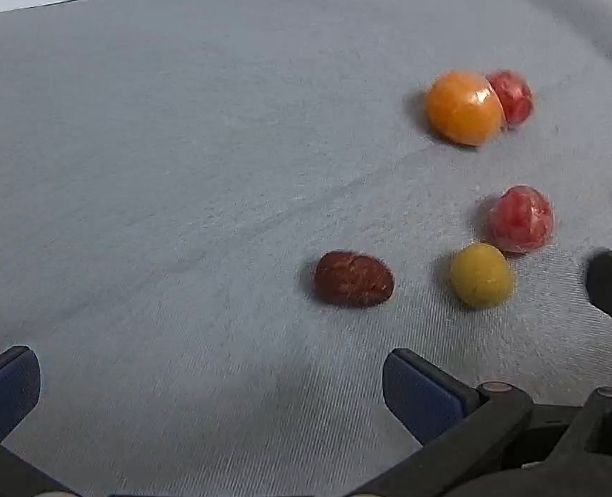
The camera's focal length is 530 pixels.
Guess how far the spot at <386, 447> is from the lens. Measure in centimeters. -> 18.4 centimeters
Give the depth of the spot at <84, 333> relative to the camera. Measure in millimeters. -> 189 millimeters
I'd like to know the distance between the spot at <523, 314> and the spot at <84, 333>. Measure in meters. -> 0.181 meters
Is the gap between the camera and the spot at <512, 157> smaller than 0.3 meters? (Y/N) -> Y
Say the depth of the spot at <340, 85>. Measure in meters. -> 0.261 meters
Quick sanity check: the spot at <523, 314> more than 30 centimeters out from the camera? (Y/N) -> N
